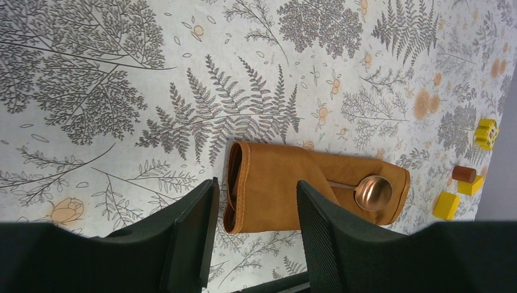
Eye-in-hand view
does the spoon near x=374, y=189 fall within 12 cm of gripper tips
no
